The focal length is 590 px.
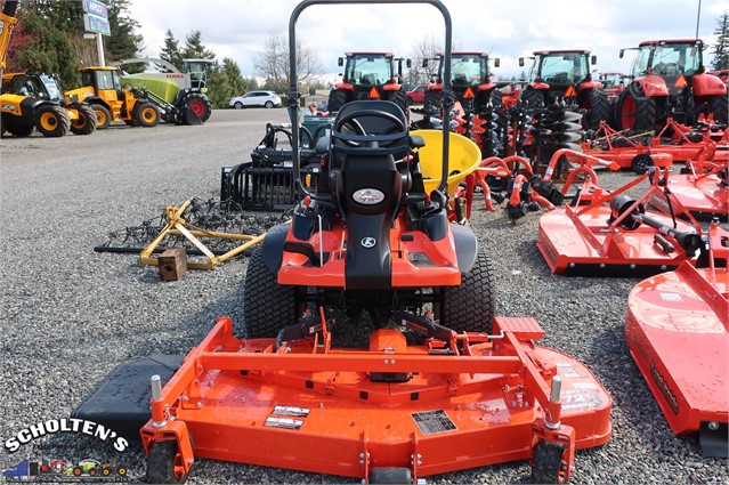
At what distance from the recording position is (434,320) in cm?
336

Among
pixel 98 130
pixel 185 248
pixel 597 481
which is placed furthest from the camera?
pixel 98 130

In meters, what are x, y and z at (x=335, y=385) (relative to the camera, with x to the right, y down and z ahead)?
(-0.13, 0.64, 2.67)

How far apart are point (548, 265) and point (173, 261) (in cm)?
323

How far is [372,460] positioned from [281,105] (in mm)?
40575

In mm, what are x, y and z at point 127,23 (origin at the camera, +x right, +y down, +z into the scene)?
(-16977, -15671, 42344)

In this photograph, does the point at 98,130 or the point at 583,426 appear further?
the point at 98,130

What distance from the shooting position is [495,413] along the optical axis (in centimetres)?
252

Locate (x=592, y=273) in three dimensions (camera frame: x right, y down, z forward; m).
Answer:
(1.88, 0.25, 4.87)

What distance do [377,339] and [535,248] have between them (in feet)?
10.9

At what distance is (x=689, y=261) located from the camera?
159 inches

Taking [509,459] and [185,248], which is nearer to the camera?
[509,459]

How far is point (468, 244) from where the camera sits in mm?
3277

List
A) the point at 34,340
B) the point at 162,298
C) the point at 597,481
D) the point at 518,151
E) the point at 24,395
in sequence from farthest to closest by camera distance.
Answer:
the point at 518,151
the point at 162,298
the point at 34,340
the point at 24,395
the point at 597,481

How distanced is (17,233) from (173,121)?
16979 millimetres

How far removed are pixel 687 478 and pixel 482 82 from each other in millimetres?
12218

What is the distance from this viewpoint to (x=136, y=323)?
4.12 metres

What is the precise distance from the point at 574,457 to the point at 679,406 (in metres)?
0.57

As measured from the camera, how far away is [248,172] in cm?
773

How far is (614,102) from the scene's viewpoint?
15.4 metres

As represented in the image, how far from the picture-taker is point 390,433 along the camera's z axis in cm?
241

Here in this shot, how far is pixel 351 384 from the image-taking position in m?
2.70

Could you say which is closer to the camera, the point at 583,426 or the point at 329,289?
the point at 583,426
